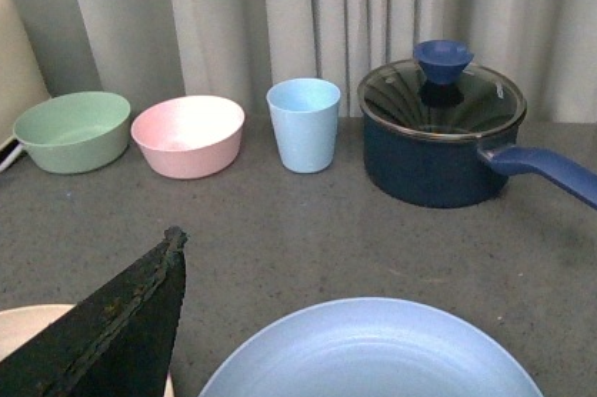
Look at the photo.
Would a move to the left bring the gripper in line with the lidded pot at (442, 137)? Answer yes or no. Answer: no
How much more must the gripper move forward for its fingers to be level with the lidded pot at (442, 137)? Answer: 14.4 in
